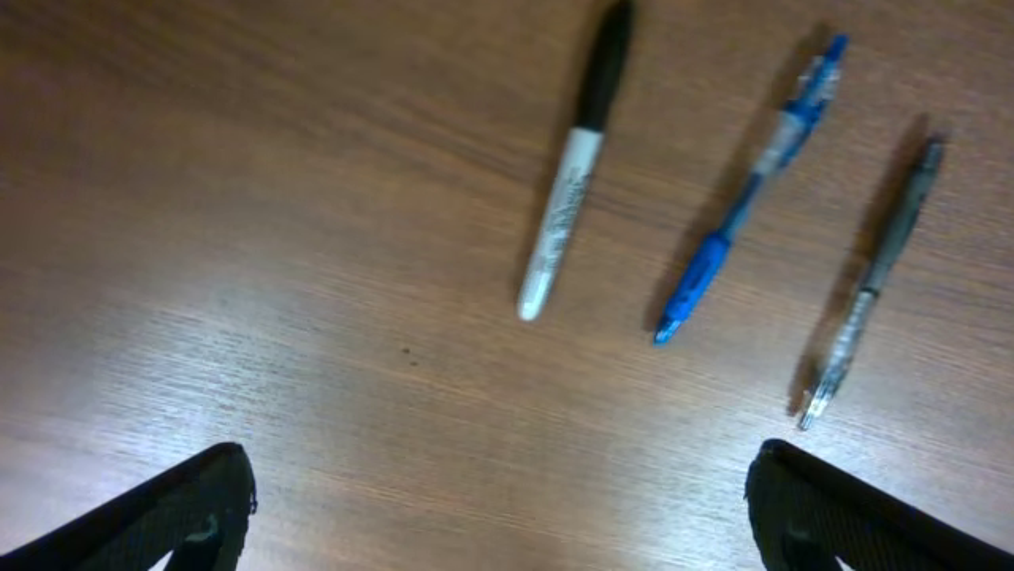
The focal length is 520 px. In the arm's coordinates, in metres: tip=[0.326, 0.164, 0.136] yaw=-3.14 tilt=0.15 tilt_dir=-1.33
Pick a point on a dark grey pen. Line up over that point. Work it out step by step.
Dark grey pen: at (899, 227)
Where the gripper would land: (519, 263)
Gap right in the image ≈ 0.160 m
Gap up in the image ≈ 0.022 m
Image right, in the arm's axes = (cos(yaw), sin(yaw)) = (cos(-3.14), sin(-3.14)) = (-1.000, -0.002)
Image up, in the arm's axes = (-sin(yaw), cos(yaw)) = (0.002, -1.000)
Move = gap right · image right + gap up · image up = 0.160 · (-1.000, -0.002) + 0.022 · (0.002, -1.000) = (-0.160, -0.022) m
Goal = tip + move = (0.326, 0.164) + (-0.160, -0.022) = (0.166, 0.142) m
Length of the move = √((-0.160)² + (-0.022)²) = 0.162 m
Already lined up (within 0.02 m)? 0.162 ≥ 0.02, so no
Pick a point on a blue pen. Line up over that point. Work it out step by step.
Blue pen: at (804, 108)
Where the gripper would land: (519, 263)
Gap right in the image ≈ 0.111 m
Gap up in the image ≈ 0.069 m
Image right, in the arm's axes = (cos(yaw), sin(yaw)) = (cos(-3.14), sin(-3.14)) = (-1.000, -0.002)
Image up, in the arm's axes = (-sin(yaw), cos(yaw)) = (0.002, -1.000)
Move = gap right · image right + gap up · image up = 0.111 · (-1.000, -0.002) + 0.069 · (0.002, -1.000) = (-0.111, -0.069) m
Goal = tip + move = (0.326, 0.164) + (-0.111, -0.069) = (0.215, 0.095) m
Length of the move = √((-0.111)² + (-0.069)²) = 0.131 m
Already lined up (within 0.02 m)? 0.131 ≥ 0.02, so no
